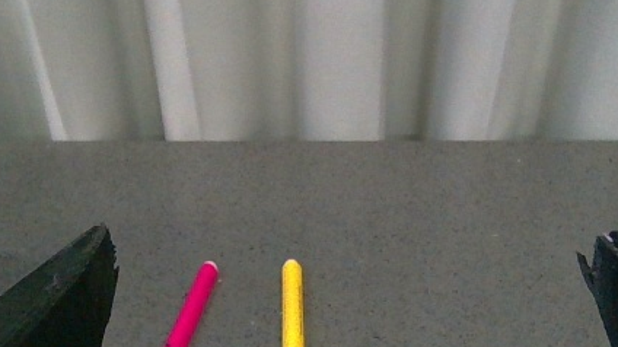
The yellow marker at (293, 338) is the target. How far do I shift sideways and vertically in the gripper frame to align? Go 0.4 in left and 10.3 in down.
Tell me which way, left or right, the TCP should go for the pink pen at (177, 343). I'm going with left.
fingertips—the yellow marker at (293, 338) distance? It measures 12.8 in.
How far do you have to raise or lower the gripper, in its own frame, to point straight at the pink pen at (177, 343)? You'd move 10.4 in down.
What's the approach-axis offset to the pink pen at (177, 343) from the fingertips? Around 7.5 in to go.
